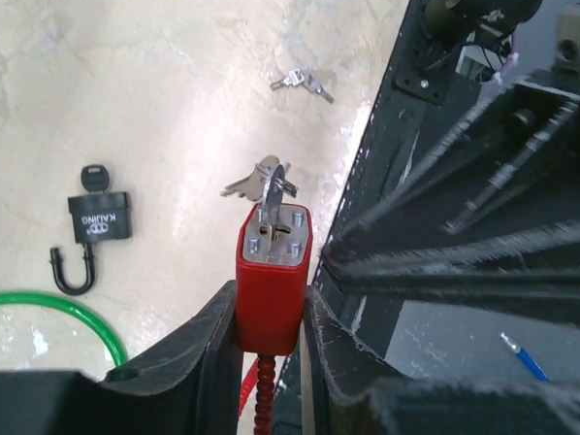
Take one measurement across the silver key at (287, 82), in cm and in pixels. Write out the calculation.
Actual span ≈ 3.8 cm
Opposite edges: (276, 90), (303, 72)
Span in pixels = √((303 − 276)² + (90 − 72)²) = 32 px
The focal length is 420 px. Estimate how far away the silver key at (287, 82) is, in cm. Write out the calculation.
Depth = focal length × actual span / span in pixels = 420 × 3.8 / 32 = 49.9 cm
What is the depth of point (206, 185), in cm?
46.2
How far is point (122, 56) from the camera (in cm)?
45.1
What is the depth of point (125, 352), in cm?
43.6
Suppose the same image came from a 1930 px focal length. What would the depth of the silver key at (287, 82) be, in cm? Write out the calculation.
Depth = focal length × actual span / span in pixels = 1930 × 3.8 / 32 = 229.2 cm
